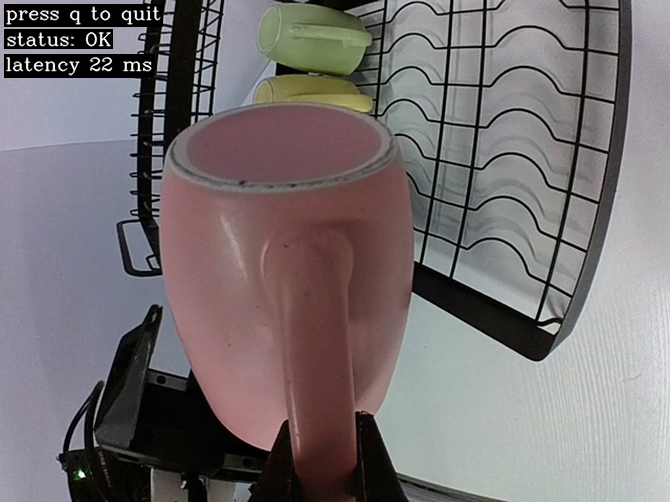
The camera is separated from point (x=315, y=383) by 0.062 meters.
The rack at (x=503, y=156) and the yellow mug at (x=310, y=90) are 0.195 meters apart.
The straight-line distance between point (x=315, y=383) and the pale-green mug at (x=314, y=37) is 0.352 meters.
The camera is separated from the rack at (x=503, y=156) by 0.262 meters.
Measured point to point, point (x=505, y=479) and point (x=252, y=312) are 0.381 meters apart.
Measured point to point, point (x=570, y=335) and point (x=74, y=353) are 0.796 meters apart.
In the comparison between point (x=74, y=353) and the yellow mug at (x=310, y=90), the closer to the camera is the yellow mug at (x=310, y=90).
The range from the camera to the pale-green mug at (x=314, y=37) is 0.319 meters.
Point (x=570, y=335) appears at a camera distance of 0.243 meters.
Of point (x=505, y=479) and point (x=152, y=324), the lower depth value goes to point (x=152, y=324).
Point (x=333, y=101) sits 0.333 meters from the camera.
